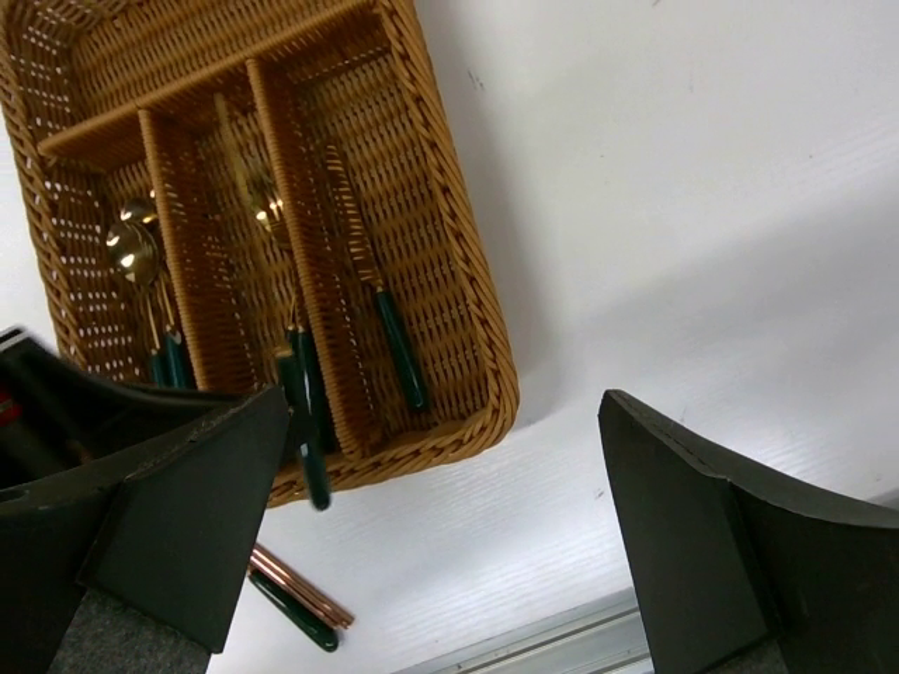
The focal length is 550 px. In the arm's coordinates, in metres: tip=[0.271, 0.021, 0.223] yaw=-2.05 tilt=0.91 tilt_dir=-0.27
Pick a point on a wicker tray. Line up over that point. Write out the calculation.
Wicker tray: at (110, 83)
Spot straight below the gripper: (542, 366)
Gap right in the image ~ -0.326 m
Gap up in the image ~ 0.214 m
Image right, in the arm's axes = (cos(yaw), sin(yaw)) = (cos(-2.05), sin(-2.05)) = (-0.461, -0.887)
Image up, in the arm's axes = (-sin(yaw), cos(yaw)) = (0.887, -0.461)
Move = gap right * image right + gap up * image up = -0.326 * (-0.461, -0.887) + 0.214 * (0.887, -0.461) = (0.340, 0.191) m
New position = tip + move = (0.271, 0.021) + (0.340, 0.191) = (0.611, 0.212) m
Distance to move = sqrt(0.340**2 + 0.191**2) = 0.390 m
Lined up before the move (within 0.02 m)? 0.390 >= 0.02, so no
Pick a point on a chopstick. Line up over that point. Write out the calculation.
Chopstick: at (335, 617)
Spot straight below the gripper: (542, 366)
Gap right in the image ~ -0.145 m
Gap up in the image ~ -0.178 m
Image right, in the arm's axes = (cos(yaw), sin(yaw)) = (cos(-2.05), sin(-2.05)) = (-0.461, -0.887)
Image up, in the arm's axes = (-sin(yaw), cos(yaw)) = (0.887, -0.461)
Move = gap right * image right + gap up * image up = -0.145 * (-0.461, -0.887) + (-0.178) * (0.887, -0.461) = (-0.091, 0.211) m
New position = tip + move = (0.271, 0.021) + (-0.091, 0.211) = (0.180, 0.232) m
Distance to move = sqrt((-0.091)**2 + 0.211**2) = 0.230 m
Lined up before the move (within 0.02 m)? 0.230 >= 0.02, so no
